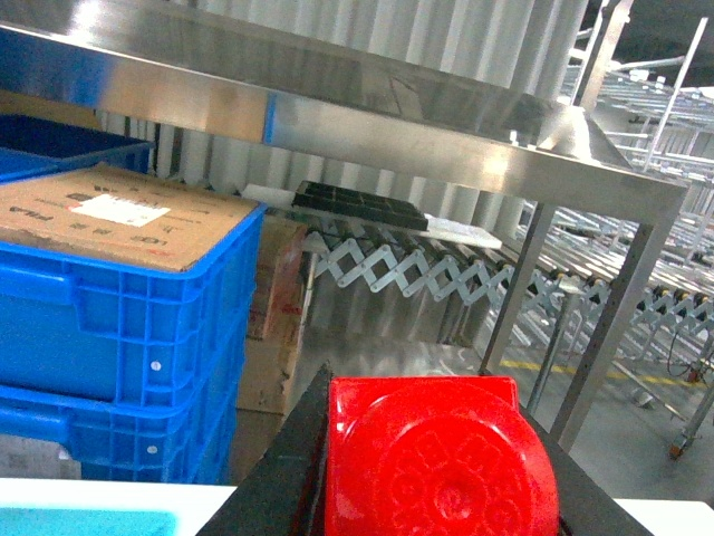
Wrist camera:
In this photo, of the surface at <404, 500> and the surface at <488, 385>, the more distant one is the surface at <488, 385>.
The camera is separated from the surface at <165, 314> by 44 cm.
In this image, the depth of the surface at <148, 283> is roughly 42 cm.
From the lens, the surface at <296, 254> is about 109 cm away.
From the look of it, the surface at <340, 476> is 6 cm from the camera.
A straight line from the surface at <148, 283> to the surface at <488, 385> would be 41 cm long.
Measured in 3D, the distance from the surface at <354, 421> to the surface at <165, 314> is 42 cm.
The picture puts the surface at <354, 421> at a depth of 7 cm.
